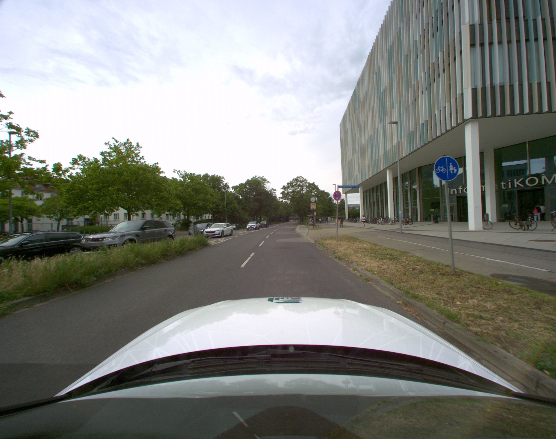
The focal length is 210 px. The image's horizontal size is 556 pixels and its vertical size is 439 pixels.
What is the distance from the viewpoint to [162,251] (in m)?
8.48

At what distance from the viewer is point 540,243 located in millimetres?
8285

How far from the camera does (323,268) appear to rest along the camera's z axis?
665 centimetres

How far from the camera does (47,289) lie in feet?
14.2

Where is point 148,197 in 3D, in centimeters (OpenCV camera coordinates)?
(-1680, -252, 2618)

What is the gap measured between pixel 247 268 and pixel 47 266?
5.07 m

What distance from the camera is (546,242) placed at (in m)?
8.34

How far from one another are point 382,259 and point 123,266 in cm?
825

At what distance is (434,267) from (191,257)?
29.7 ft

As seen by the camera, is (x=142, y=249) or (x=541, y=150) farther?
(x=541, y=150)

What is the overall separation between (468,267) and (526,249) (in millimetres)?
3818

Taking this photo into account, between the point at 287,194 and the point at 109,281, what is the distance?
6642 centimetres

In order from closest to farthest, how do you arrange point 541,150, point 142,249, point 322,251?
point 142,249, point 322,251, point 541,150

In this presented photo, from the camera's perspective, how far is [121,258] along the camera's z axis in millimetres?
6824

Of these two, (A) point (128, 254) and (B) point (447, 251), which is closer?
(A) point (128, 254)

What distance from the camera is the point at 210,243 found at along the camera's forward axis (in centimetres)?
1609

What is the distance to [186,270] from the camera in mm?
6934

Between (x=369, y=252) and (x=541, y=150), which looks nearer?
(x=369, y=252)

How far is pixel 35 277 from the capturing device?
14.1 ft

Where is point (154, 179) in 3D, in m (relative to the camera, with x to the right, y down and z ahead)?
(-16.77, -5.00, 27.34)

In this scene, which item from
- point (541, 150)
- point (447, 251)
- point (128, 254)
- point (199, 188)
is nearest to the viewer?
point (128, 254)

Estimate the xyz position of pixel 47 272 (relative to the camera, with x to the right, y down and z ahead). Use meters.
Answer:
(-5.04, 1.16, 4.48)

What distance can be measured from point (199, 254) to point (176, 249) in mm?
1138
